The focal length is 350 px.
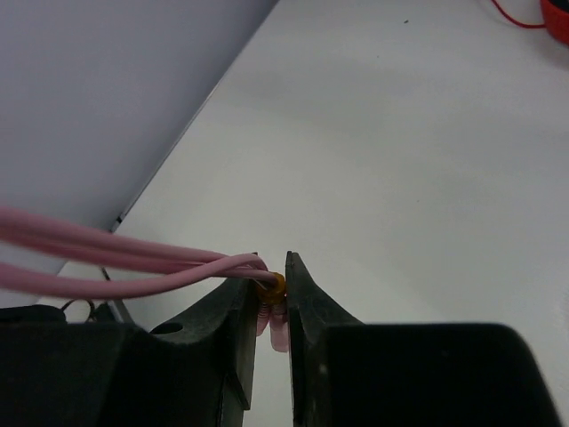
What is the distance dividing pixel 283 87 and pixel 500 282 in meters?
0.40

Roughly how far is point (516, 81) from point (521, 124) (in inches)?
1.97

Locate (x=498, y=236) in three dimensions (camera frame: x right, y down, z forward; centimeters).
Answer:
(17.2, 1.6, 28.3)

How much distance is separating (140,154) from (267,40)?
1.038 ft

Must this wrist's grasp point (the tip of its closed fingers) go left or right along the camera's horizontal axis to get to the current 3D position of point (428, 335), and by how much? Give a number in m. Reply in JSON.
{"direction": "right", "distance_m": 0.019}

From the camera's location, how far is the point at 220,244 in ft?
1.52

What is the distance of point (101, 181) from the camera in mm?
652

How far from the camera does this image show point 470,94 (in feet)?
1.15

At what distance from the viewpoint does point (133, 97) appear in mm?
626

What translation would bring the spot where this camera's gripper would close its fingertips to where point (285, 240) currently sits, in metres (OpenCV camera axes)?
(0.005, 0.009, 0.255)

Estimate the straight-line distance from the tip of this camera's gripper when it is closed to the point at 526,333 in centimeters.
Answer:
21.2

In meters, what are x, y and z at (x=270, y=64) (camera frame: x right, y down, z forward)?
(-0.026, -0.249, 0.575)

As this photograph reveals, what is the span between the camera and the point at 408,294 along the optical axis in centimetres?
30.4

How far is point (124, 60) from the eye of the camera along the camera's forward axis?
23.38 inches

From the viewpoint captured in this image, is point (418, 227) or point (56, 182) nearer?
point (418, 227)

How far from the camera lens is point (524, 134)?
0.30 meters

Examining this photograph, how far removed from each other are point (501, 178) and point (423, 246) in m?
0.09

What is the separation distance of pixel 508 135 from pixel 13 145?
0.68 meters

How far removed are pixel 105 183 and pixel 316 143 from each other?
17.22 inches

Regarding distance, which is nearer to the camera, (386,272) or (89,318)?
(386,272)

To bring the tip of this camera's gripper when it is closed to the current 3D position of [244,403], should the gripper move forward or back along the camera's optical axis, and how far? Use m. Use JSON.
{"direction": "back", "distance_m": 0.055}

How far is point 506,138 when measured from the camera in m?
0.31

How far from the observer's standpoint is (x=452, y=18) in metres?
0.40

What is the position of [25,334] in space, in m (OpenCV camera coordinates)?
(-0.025, 0.011, 0.034)

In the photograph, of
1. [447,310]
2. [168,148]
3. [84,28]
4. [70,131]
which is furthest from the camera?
[168,148]

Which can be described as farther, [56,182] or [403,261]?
[56,182]

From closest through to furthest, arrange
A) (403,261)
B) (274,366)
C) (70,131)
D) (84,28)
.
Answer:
(403,261)
(274,366)
(84,28)
(70,131)
